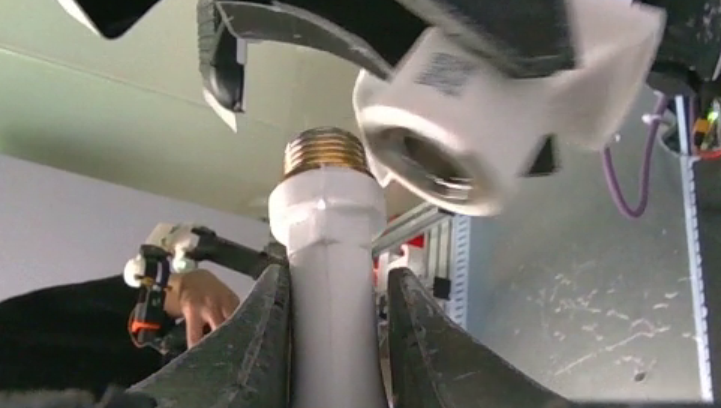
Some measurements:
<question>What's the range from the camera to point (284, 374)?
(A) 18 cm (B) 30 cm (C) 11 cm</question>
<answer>C</answer>
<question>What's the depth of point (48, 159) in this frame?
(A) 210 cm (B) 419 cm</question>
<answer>A</answer>
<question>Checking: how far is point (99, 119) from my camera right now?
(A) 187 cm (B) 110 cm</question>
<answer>A</answer>
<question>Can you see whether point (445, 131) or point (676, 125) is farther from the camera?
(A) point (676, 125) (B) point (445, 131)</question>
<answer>A</answer>
